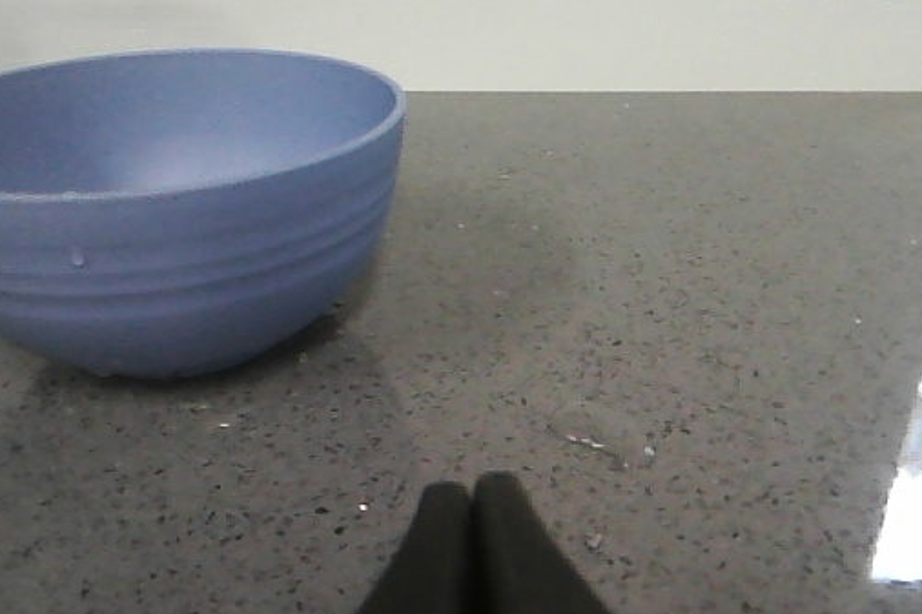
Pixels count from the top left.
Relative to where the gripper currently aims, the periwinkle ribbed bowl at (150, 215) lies 7 centimetres to the left and 2 centimetres up.
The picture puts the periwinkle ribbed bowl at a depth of 20 centimetres.
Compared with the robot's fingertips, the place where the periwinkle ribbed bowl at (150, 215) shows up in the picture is higher.
